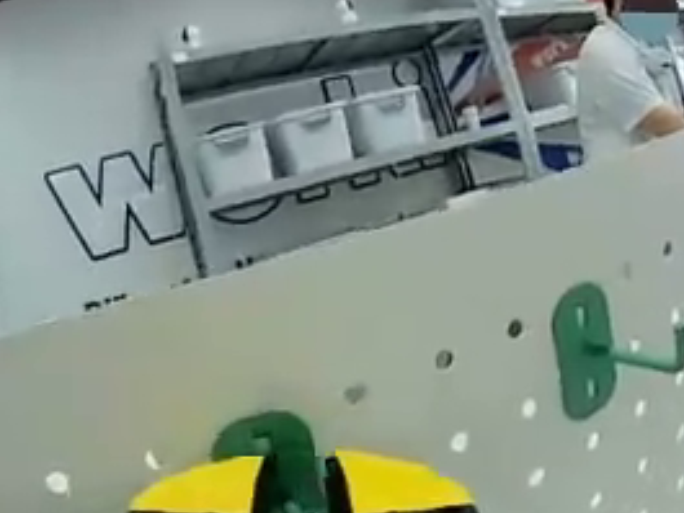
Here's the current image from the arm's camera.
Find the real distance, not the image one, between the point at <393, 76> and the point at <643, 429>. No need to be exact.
roughly 287 centimetres
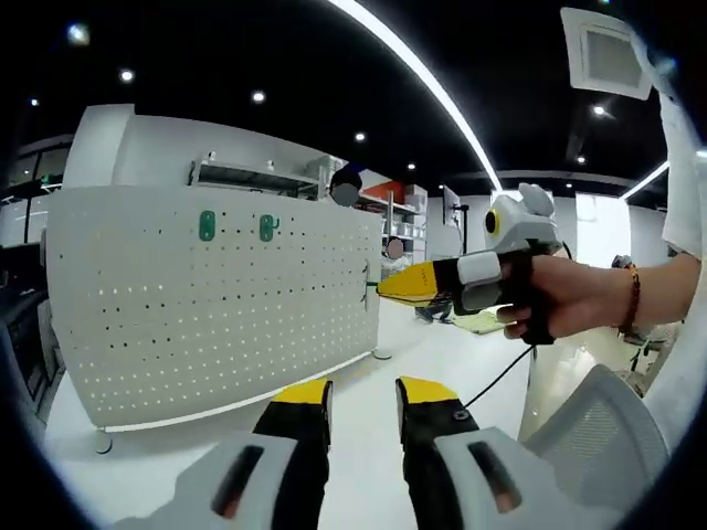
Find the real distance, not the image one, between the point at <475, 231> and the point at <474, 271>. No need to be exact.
roughly 587 centimetres
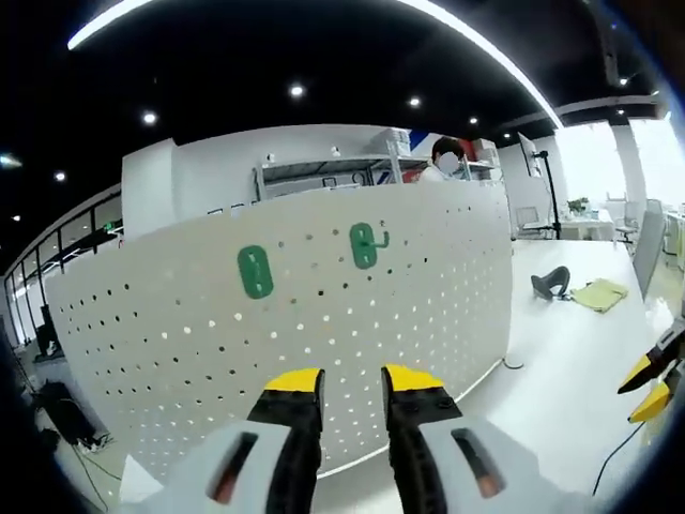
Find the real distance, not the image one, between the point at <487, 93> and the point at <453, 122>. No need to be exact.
roughly 107 centimetres
